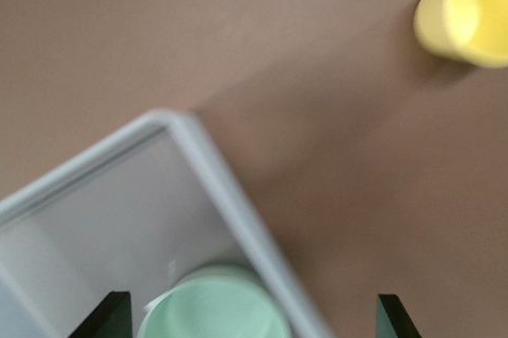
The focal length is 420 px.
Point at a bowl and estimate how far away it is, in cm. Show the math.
Pixel: (215, 337)
Edges: (140, 330), (289, 330)
Span in the image = 289 − 140 = 149 px
Physical span ≈ 12.2 cm
Depth = focal length × physical span / span in the image = 420 × 12.2 / 149 = 34.4 cm
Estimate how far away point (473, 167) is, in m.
0.365
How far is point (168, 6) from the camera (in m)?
0.327
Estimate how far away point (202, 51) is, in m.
0.335
